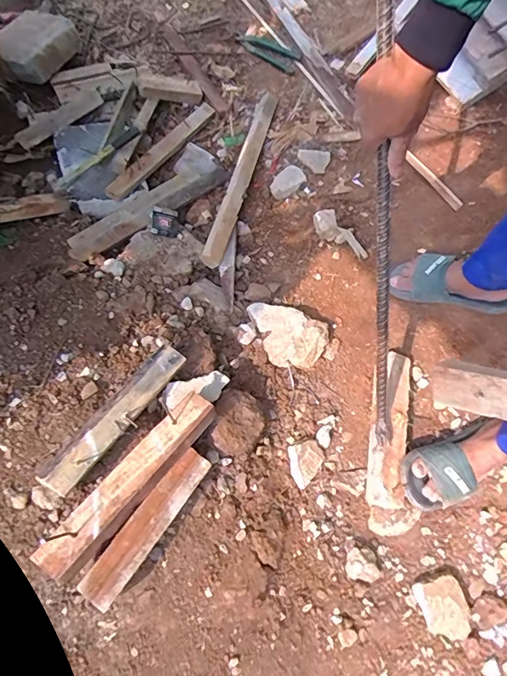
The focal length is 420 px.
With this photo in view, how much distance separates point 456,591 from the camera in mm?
747

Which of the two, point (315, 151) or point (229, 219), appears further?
point (315, 151)

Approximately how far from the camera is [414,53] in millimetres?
440

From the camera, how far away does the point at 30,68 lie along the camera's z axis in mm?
1171

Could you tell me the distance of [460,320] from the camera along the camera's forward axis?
0.920 meters

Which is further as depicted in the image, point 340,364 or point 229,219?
point 229,219

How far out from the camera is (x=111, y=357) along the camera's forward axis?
2.651 ft

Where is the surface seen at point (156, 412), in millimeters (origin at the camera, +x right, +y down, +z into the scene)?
(-178, 137, 776)

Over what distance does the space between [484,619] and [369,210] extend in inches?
36.22

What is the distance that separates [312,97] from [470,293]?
759 mm

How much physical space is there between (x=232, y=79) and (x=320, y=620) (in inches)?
54.30

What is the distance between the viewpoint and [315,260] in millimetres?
1069

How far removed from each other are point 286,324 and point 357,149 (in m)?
0.602

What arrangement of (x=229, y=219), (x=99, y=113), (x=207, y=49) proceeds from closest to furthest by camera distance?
1. (x=229, y=219)
2. (x=99, y=113)
3. (x=207, y=49)

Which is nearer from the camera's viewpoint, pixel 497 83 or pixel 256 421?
pixel 256 421

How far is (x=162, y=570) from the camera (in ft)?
2.222

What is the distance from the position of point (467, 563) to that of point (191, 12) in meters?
1.665

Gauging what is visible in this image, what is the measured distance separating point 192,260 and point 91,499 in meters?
0.574

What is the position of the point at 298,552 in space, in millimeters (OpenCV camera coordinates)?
(80, 384, 756)

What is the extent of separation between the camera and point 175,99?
121.4 cm

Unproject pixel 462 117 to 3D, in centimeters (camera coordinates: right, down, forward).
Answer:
(58.4, -61.8, 118.1)

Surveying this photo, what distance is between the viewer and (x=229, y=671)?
0.651 metres

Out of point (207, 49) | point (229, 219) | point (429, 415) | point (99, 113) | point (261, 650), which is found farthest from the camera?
point (207, 49)
